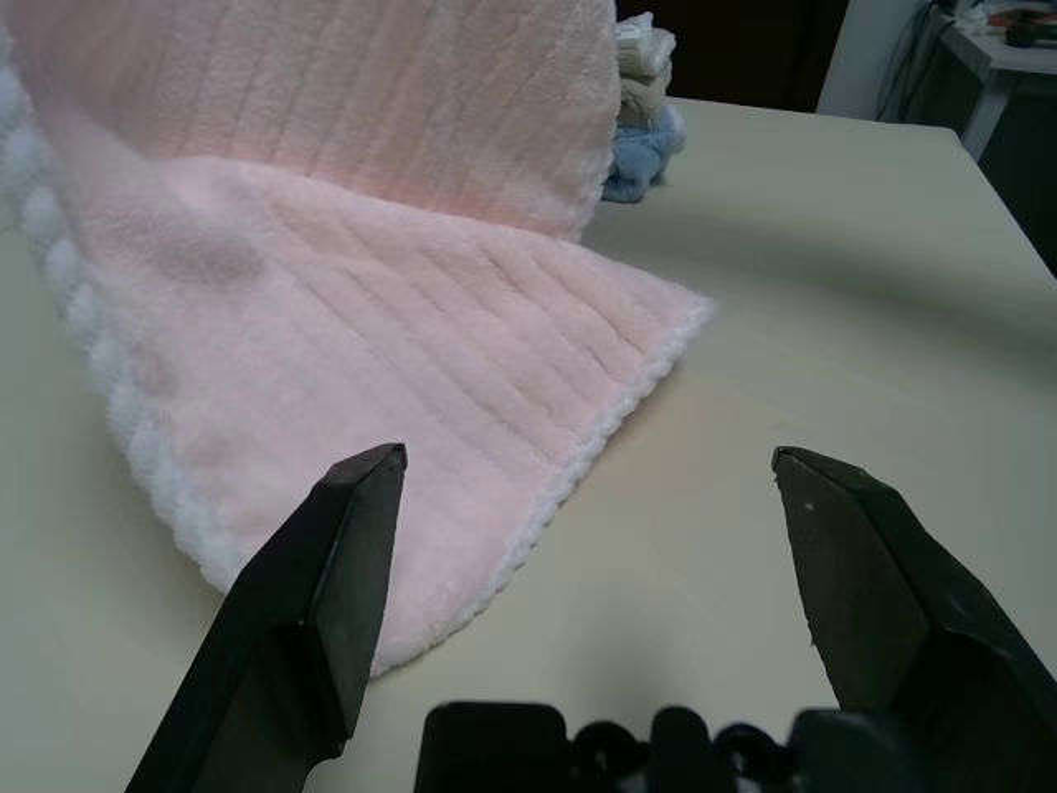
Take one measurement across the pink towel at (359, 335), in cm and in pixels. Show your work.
Actual span ≈ 20.0 cm
Endpoints: (75, 335), (692, 335)
Span in the image = 692 − 75 = 617 px
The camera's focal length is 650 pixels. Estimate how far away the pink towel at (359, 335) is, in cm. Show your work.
Distance from the camera = focal length × actual span ÷ span in the image = 650 × 20.0 ÷ 617 = 21.1 cm
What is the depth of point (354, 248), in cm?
22.1
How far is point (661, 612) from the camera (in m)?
0.189
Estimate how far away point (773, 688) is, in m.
0.174
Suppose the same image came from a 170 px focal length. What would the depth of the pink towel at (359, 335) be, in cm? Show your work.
Distance from the camera = focal length × actual span ÷ span in the image = 170 × 20.0 ÷ 617 = 5.5 cm
